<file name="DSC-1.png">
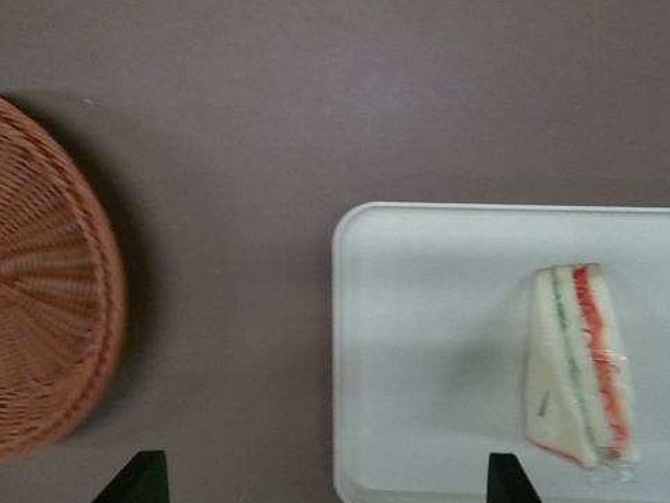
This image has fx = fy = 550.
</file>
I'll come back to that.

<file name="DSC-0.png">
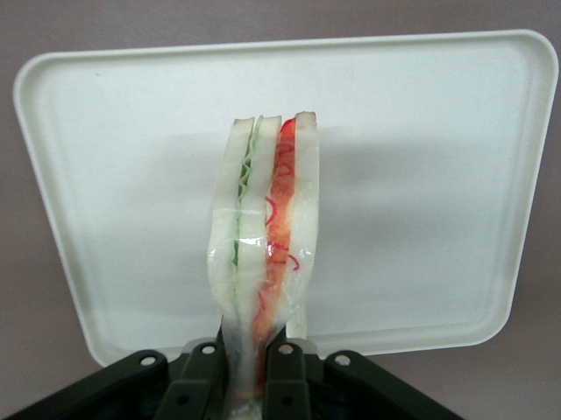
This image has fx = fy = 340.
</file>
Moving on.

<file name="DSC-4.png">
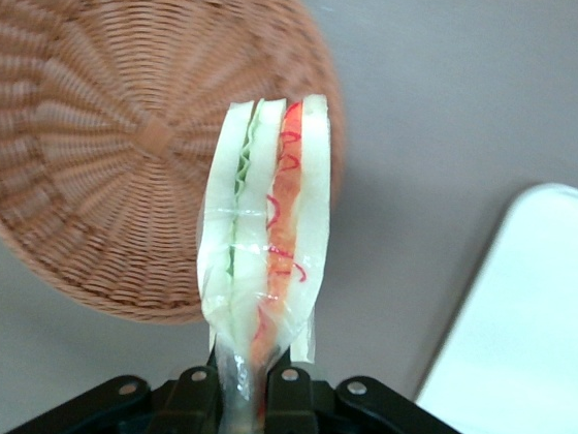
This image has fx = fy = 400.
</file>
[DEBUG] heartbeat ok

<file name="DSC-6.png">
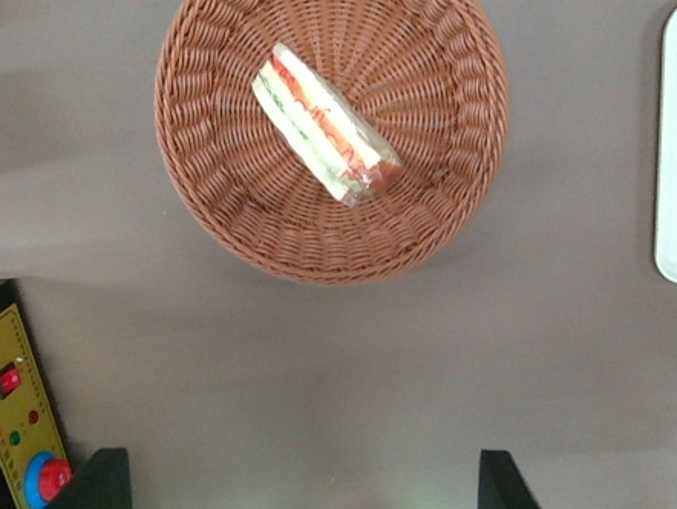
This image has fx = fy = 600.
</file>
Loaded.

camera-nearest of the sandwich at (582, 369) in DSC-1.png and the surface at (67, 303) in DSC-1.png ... the sandwich at (582, 369) in DSC-1.png
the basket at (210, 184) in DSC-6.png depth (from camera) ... 540 millimeters
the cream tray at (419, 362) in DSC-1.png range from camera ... 429 millimeters
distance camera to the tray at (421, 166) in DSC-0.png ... 268 millimeters
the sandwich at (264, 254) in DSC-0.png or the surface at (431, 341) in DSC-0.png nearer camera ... the sandwich at (264, 254) in DSC-0.png
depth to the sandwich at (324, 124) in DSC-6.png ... 453 millimeters
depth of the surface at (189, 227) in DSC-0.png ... 275 millimeters
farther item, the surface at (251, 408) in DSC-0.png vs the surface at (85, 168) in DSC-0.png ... the surface at (85, 168) in DSC-0.png
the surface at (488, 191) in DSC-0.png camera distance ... 278 millimeters
